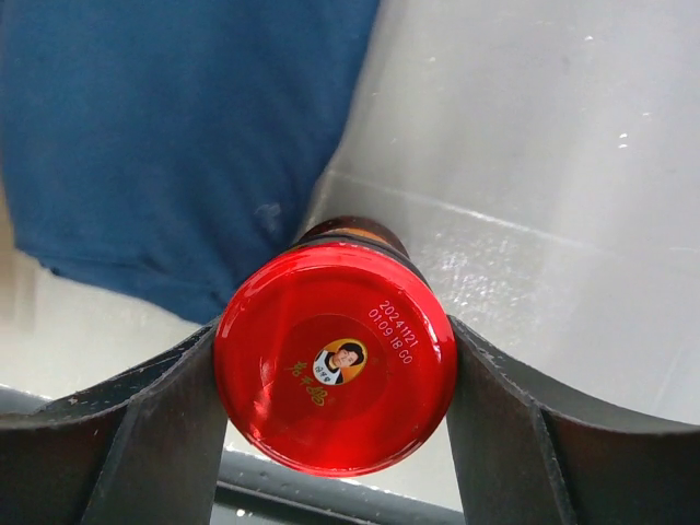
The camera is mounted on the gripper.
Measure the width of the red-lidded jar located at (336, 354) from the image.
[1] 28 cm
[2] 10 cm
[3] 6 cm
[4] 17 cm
[3] 6 cm
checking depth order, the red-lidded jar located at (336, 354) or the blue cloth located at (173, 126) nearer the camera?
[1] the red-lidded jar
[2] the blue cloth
[1] the red-lidded jar
